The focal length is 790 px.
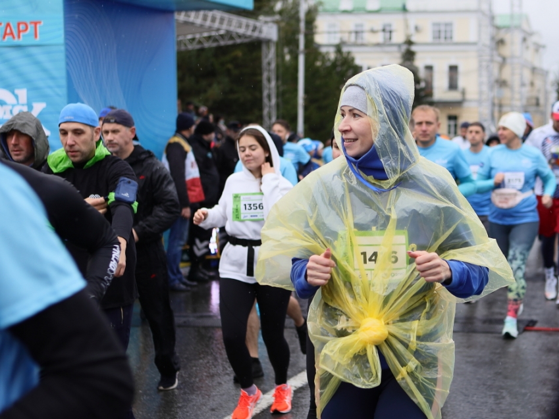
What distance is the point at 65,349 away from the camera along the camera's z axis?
1.28 meters

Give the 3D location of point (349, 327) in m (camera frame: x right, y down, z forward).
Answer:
(0.27, 0.46, 3.09)

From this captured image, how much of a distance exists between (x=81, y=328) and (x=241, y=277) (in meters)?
3.80

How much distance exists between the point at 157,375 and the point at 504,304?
15.8 ft

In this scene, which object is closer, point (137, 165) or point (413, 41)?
point (137, 165)

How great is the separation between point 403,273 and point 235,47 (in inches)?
1326

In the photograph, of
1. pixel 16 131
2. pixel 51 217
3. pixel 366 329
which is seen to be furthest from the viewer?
pixel 16 131

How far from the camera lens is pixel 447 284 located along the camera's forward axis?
301 centimetres

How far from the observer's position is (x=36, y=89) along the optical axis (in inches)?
331

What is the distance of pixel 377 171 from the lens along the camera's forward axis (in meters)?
3.18

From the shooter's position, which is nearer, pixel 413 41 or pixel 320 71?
pixel 320 71

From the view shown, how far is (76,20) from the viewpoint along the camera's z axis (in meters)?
8.59

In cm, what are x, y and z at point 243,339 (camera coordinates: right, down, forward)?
(-23, 83, 500)

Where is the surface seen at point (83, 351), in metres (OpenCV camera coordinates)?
(-0.32, 0.23, 1.29)

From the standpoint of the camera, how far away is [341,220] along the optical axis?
10.4 feet

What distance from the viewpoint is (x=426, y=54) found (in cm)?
7861

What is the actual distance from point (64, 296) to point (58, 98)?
748cm

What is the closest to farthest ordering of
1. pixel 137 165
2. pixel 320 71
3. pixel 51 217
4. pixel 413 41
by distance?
pixel 51 217 < pixel 137 165 < pixel 320 71 < pixel 413 41

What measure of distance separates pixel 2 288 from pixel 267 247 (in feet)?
7.13

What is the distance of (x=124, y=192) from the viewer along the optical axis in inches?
163

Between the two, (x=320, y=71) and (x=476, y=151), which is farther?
(x=320, y=71)

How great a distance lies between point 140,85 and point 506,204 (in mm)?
4863

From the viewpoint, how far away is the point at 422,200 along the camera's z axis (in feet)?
10.3
